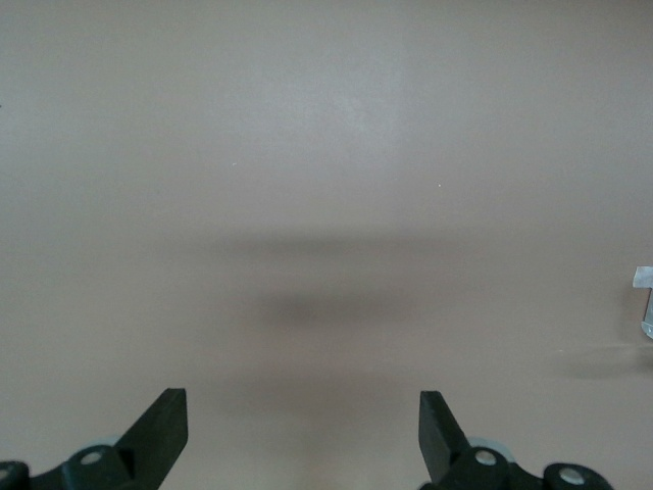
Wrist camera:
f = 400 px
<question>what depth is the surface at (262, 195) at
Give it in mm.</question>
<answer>540 mm</answer>
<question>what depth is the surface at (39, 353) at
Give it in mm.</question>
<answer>591 mm</answer>
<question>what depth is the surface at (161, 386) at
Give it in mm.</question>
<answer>599 mm</answer>
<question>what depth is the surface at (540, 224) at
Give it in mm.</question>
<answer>544 mm</answer>
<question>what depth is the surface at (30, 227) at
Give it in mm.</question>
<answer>552 mm</answer>
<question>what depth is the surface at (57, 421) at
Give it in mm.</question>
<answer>613 mm</answer>
